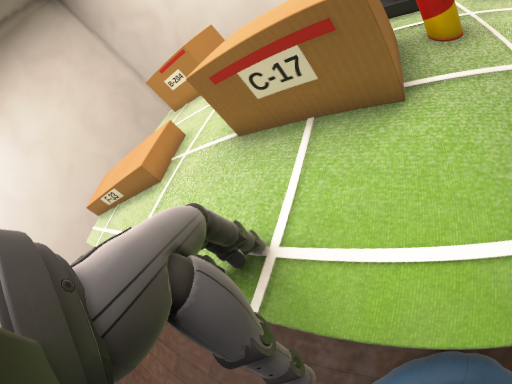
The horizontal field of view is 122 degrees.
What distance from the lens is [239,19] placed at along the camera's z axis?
1354mm

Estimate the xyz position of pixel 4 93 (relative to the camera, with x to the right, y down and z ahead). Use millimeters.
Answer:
(-2024, -793, 1039)

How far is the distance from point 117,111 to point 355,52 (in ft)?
7.472

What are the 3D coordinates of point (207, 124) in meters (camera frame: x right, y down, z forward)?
(-0.112, -0.156, 0.534)

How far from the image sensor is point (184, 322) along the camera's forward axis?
76 millimetres

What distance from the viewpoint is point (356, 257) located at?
0.155 m

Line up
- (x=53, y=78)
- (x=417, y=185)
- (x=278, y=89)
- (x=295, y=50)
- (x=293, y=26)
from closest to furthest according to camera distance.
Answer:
(x=417, y=185) → (x=293, y=26) → (x=295, y=50) → (x=278, y=89) → (x=53, y=78)

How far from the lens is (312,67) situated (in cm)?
22.8

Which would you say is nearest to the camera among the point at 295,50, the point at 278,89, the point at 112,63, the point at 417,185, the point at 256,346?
the point at 256,346

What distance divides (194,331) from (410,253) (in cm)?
13.6

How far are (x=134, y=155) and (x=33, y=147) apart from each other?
5.270 ft

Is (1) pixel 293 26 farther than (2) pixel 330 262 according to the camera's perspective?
Yes

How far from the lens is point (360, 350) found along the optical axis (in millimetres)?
635

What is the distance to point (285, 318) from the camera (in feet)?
0.529

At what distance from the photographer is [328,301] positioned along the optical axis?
151mm

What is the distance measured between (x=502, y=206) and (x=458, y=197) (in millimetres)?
36

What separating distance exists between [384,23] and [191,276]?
30.3 cm

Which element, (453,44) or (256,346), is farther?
(453,44)

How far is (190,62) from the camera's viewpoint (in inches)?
26.98

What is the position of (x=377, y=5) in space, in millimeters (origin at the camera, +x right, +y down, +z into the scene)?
(140, -215, 193)

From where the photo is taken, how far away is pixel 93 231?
2.270 ft

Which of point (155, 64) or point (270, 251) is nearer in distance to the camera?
point (270, 251)

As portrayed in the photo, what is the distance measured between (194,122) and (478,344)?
676 millimetres
